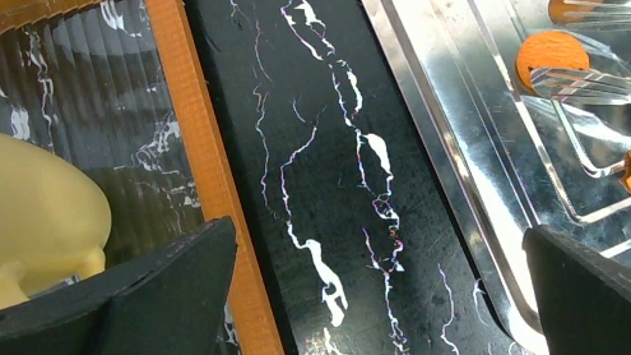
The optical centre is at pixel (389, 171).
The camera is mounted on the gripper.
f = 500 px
Q1. what's the x/y/z offset of the round orange cookie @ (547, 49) from the fingertips in centimeters? camera axes: x right, y down, z forward
A1. (9.9, -9.4, 15.4)

